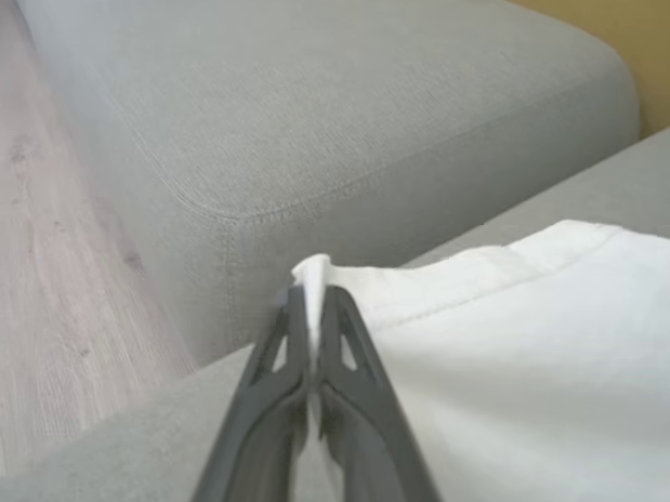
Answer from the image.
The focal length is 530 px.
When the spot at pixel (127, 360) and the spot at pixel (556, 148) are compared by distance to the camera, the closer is the spot at pixel (556, 148).
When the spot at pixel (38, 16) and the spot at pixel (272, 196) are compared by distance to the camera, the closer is the spot at pixel (272, 196).
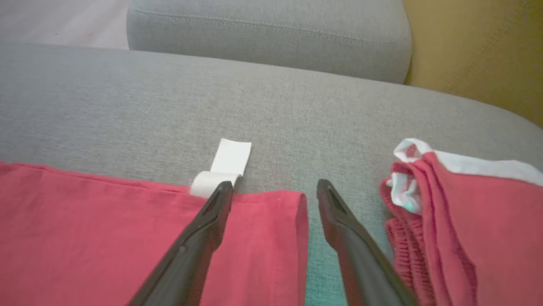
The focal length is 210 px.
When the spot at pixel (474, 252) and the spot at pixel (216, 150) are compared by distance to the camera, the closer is the spot at pixel (474, 252).
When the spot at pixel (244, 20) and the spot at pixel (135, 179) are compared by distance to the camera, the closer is the spot at pixel (135, 179).
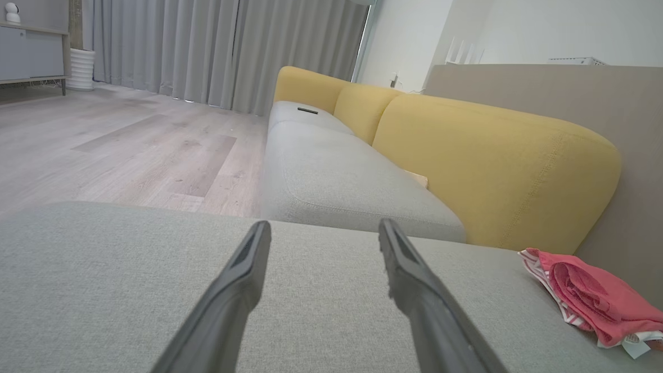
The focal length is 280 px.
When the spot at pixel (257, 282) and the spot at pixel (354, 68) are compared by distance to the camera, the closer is the spot at pixel (257, 282).
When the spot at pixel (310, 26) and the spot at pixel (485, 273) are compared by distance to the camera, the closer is the spot at pixel (485, 273).
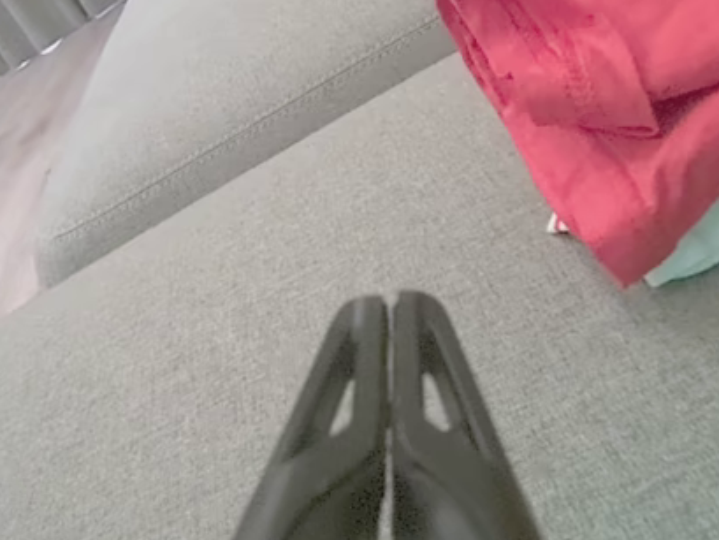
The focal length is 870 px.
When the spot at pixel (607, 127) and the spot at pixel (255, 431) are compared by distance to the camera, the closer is the spot at pixel (607, 127).
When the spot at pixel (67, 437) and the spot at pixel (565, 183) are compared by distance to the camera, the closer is the spot at pixel (565, 183).
